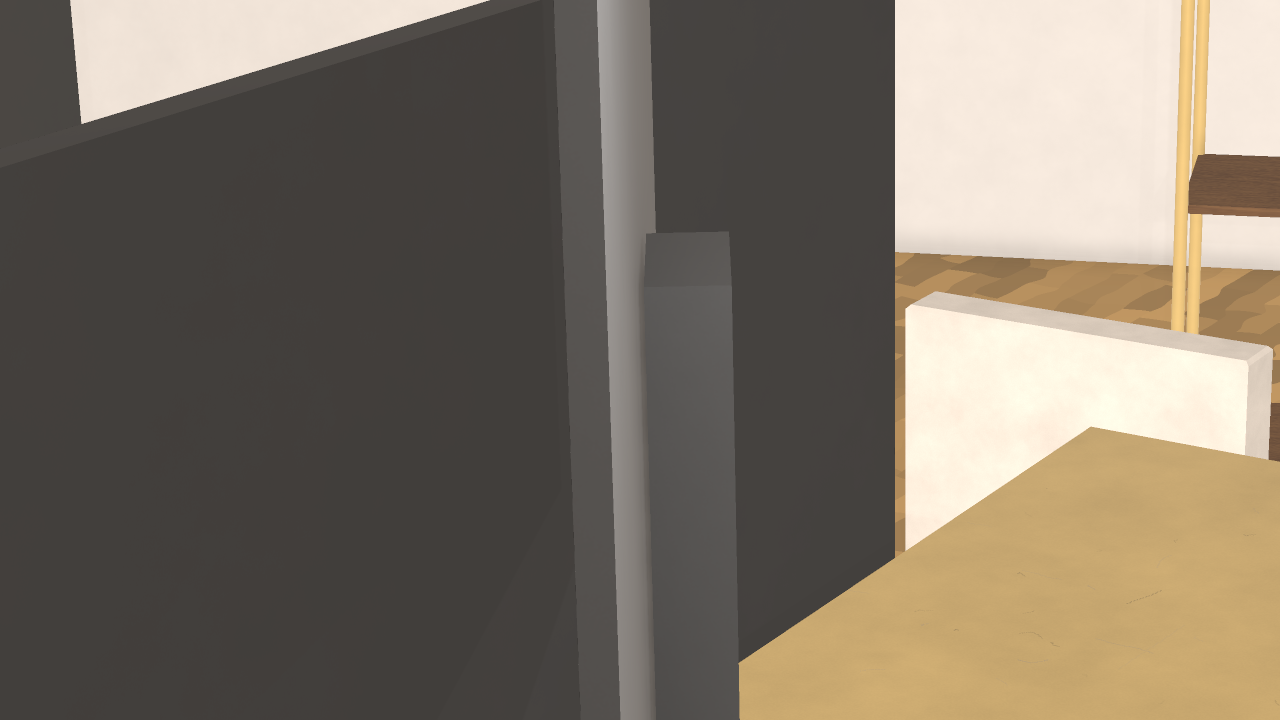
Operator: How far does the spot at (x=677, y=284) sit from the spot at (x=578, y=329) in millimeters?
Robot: About 271 millimeters
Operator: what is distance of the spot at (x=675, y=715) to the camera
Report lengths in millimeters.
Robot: About 873 millimeters
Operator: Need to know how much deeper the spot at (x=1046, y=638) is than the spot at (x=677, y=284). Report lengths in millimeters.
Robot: About 440 millimeters
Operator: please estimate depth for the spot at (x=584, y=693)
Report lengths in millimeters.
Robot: About 586 millimeters
